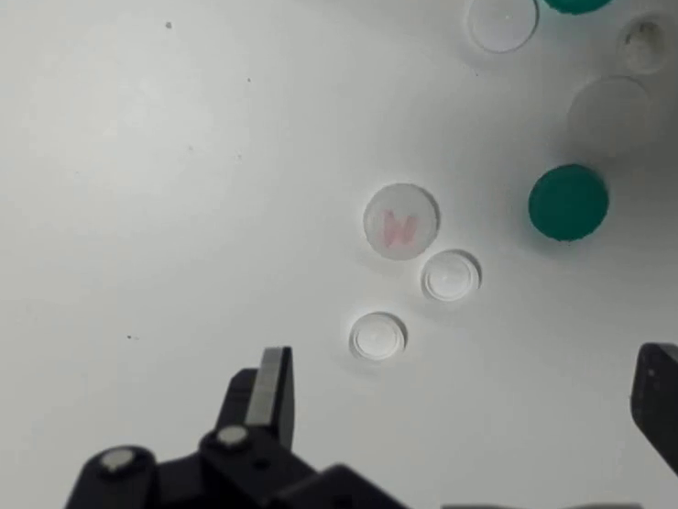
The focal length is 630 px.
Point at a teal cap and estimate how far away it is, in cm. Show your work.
Position in the image: (569, 193)
Edge pixels: (529, 202), (608, 202)
Size in pixels = 608 - 529 = 79 px
Real size ≈ 4.1 cm
Depth = focal length × real size / size in pixels = 630 × 4.1 / 79 = 32.7 cm
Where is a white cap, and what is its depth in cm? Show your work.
Position in the image: (451, 274)
Edge pixels: (421, 276), (479, 276)
Size in pixels = 479 - 421 = 58 px
Real size ≈ 3.2 cm
Depth = focal length × real size / size in pixels = 630 × 3.2 / 58 = 34.8 cm
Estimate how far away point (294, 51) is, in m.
0.310
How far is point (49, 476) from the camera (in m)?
0.401
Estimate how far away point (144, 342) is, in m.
0.366
